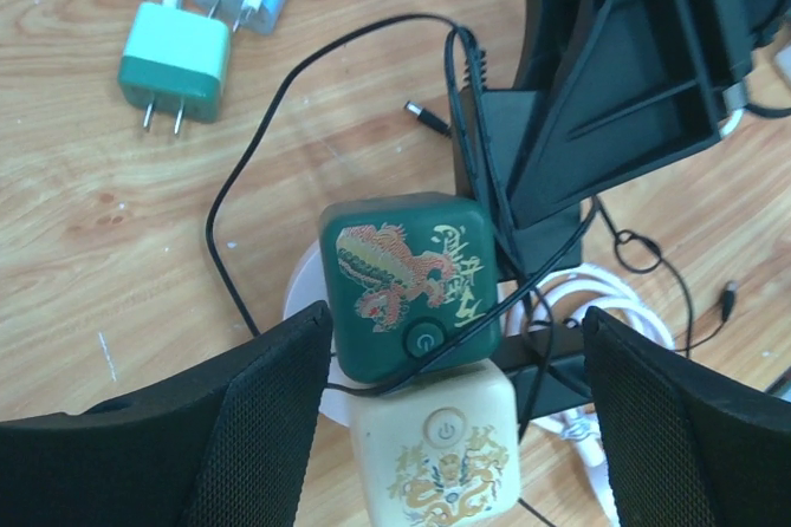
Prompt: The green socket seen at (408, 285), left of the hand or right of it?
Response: left

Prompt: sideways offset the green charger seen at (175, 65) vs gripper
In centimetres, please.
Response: 13.1 cm left

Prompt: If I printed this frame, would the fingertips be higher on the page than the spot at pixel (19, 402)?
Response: yes

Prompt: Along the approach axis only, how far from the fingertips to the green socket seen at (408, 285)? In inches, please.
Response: about 0.4 in

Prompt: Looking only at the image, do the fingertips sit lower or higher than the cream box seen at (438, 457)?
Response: higher

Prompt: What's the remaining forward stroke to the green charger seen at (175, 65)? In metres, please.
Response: about 0.130 m

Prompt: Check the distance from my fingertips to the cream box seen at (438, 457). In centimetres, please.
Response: about 5.5 cm

